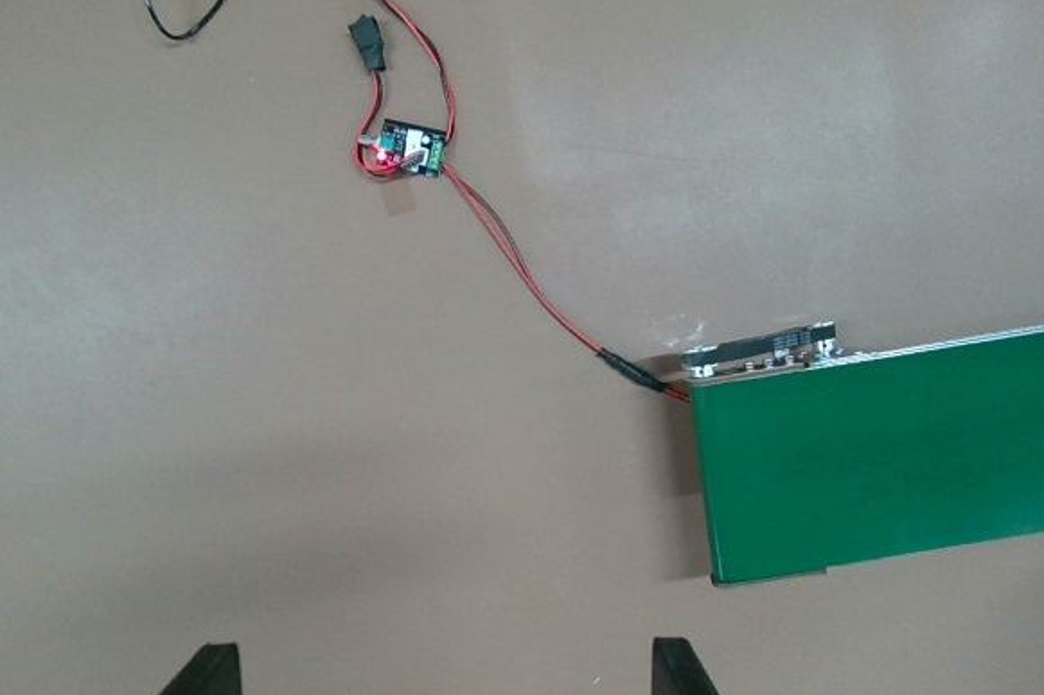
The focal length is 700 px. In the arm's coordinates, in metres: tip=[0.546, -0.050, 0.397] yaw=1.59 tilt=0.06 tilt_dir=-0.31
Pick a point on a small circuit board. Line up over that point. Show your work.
Small circuit board: at (403, 142)
Where the gripper would land: (492, 396)
Gap right in the picture ≈ -0.063 m
Gap up in the picture ≈ 0.198 m
Picture right, in the arm's axes = (cos(yaw), sin(yaw)) = (cos(1.59), sin(1.59)) = (-0.019, 1.000)
Picture up, in the arm's axes = (-sin(yaw), cos(yaw)) = (-1.000, -0.019)
Move = gap right × picture right + gap up × picture up = -0.063 × (-0.019, 1.000) + 0.198 × (-1.000, -0.019) = (-0.197, -0.067) m
Goal = tip + move = (0.546, -0.050) + (-0.197, -0.067) = (0.349, -0.117) m
Length of the move = √((-0.197)² + (-0.067)²) = 0.208 m
Lined up before moving (within 0.02 m)? 0.208 ≥ 0.02, so no
